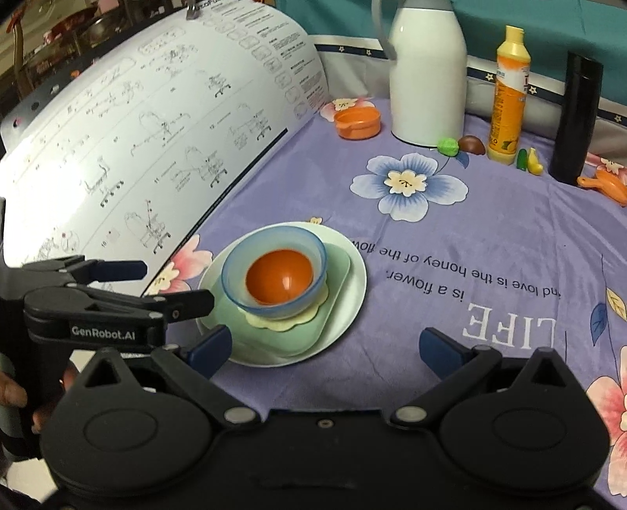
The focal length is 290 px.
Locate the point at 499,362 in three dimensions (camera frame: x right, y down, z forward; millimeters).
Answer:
(54, 32, 74)

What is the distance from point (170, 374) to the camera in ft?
0.222

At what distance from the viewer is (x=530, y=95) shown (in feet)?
1.224

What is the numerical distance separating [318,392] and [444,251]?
0.678ft

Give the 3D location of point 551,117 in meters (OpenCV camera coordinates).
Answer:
(0.430, -0.268, 0.373)

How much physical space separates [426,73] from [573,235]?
33.1 cm

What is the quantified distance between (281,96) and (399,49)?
271 mm

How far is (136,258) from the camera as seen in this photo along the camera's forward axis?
0.399 meters

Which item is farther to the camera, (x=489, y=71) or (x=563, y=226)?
(x=489, y=71)

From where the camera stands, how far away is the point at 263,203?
16.93 inches

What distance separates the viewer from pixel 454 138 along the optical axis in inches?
16.81

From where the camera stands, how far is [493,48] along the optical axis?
0.358 meters

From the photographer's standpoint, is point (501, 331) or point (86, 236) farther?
point (86, 236)

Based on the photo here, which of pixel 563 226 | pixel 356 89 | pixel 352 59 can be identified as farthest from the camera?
pixel 356 89

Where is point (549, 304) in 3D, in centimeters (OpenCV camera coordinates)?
(24.0, 4.8, 23.9)

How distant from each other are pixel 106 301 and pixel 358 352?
0.680 ft

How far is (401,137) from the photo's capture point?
19.37 inches

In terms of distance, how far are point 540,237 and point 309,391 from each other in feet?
1.092

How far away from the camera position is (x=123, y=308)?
0.119 m

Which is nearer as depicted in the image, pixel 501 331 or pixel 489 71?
pixel 501 331

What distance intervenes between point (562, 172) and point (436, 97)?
10.01 inches

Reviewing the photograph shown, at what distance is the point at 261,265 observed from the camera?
0.283 metres

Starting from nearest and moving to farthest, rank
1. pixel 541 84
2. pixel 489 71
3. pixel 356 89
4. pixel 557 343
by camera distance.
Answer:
pixel 557 343 → pixel 541 84 → pixel 489 71 → pixel 356 89
